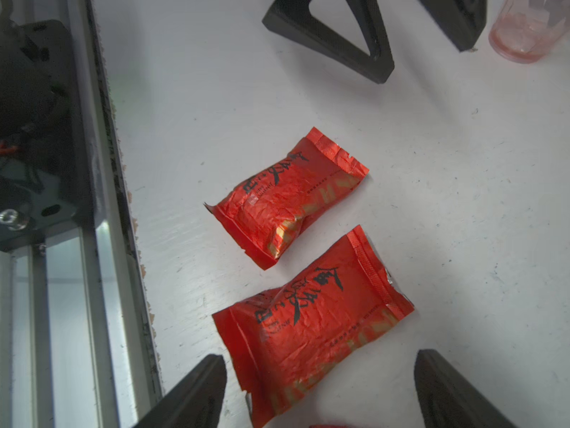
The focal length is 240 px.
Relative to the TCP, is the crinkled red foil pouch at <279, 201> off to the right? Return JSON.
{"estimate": false}
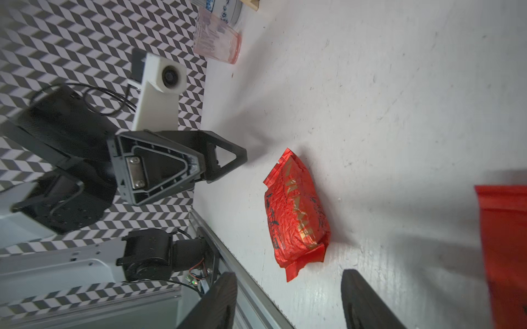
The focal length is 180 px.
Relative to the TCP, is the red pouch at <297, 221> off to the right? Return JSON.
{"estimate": true}
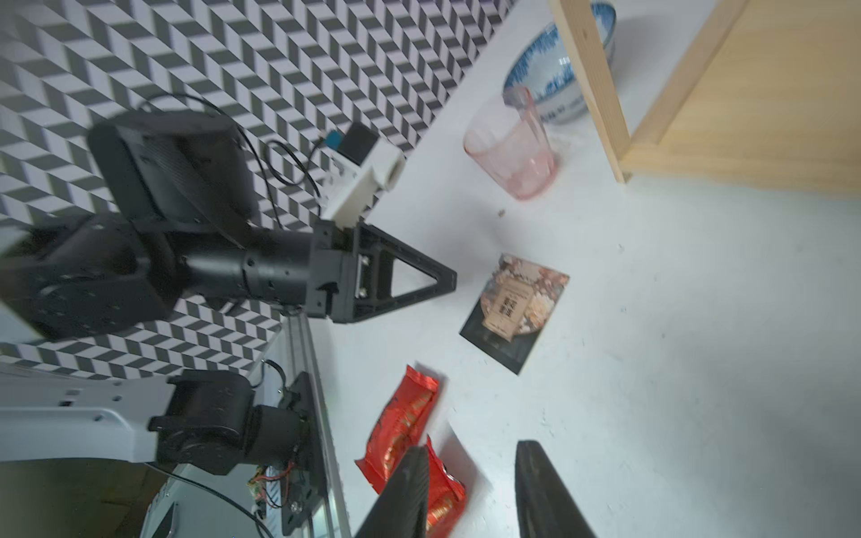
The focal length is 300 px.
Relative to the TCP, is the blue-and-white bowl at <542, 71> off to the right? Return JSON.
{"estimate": true}
